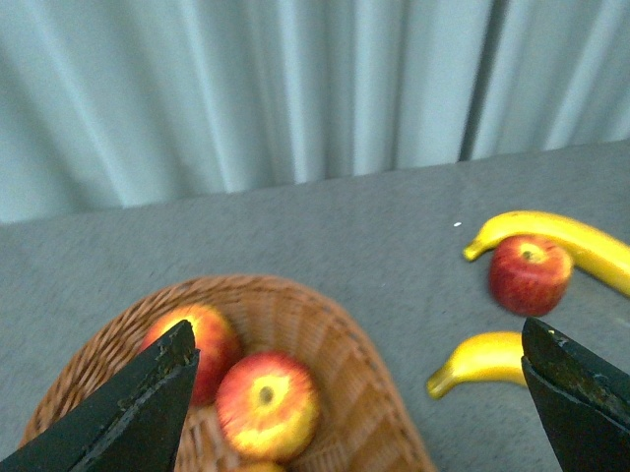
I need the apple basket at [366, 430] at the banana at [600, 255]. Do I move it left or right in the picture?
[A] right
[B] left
[A] right
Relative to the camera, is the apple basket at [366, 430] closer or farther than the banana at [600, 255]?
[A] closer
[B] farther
[A] closer
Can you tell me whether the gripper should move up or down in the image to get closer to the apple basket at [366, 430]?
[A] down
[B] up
[A] down
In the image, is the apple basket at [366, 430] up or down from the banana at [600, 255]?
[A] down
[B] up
[A] down
